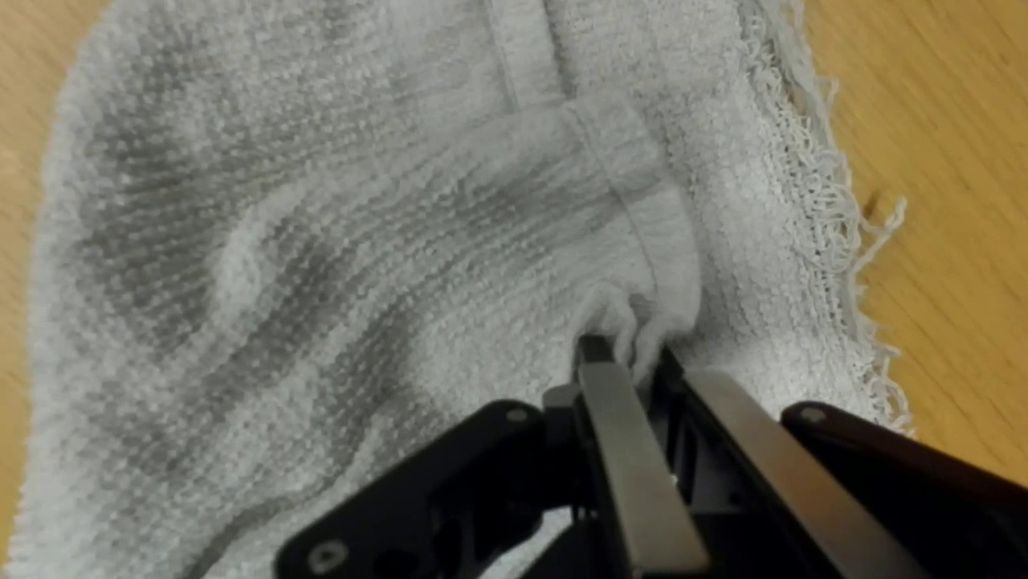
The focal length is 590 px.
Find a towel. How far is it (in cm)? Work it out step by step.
Position in the image: (483, 241)
Endpoints: (29, 289), (863, 289)
Apparent span = 863 − 29 = 834 px
Physical span ≈ 21.4 cm
Distance = focal length × physical span / apparent span = 590 × 21.4 / 834 = 15.1 cm
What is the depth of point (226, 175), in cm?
16.0
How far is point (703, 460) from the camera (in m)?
0.123
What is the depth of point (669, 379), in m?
0.143
